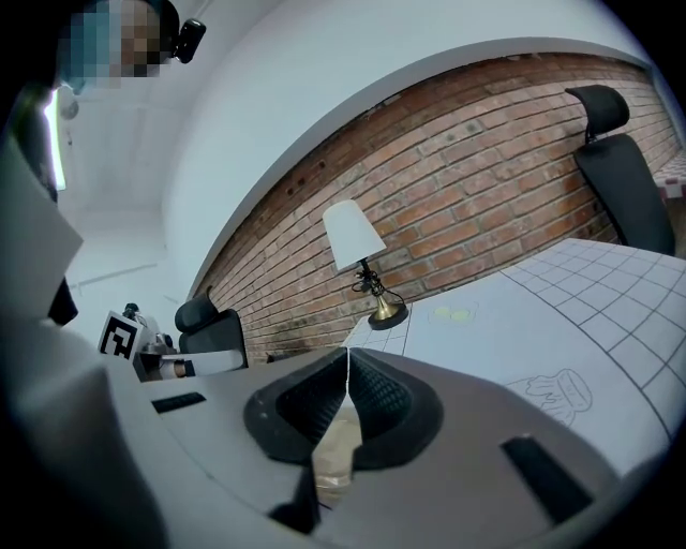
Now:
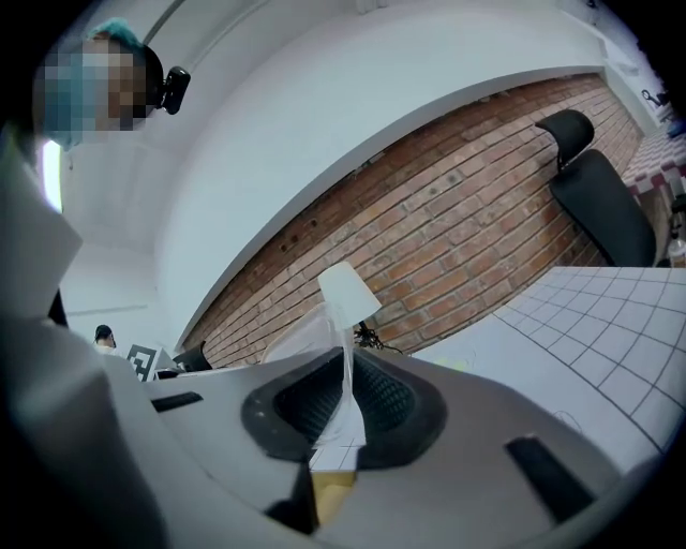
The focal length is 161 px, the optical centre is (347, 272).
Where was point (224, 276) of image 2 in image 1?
[230, 222]
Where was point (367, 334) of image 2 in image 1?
[369, 275]
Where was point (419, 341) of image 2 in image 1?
[422, 291]
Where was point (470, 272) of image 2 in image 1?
[481, 226]
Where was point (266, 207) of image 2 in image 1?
[272, 148]
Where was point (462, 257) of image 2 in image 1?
[475, 209]
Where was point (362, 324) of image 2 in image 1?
[365, 264]
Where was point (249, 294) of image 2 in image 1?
[255, 241]
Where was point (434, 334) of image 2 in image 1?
[438, 285]
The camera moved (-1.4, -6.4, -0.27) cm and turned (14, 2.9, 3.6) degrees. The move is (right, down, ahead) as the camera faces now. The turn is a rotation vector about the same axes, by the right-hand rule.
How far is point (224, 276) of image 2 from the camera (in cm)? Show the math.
In image 1: (230, 222)
Lens distortion: too large to triangulate
Estimated depth ≈ 75.0 cm
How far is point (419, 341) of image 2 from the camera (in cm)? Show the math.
In image 1: (422, 291)
Lens distortion: too large to triangulate
Estimated depth ≈ 52.4 cm
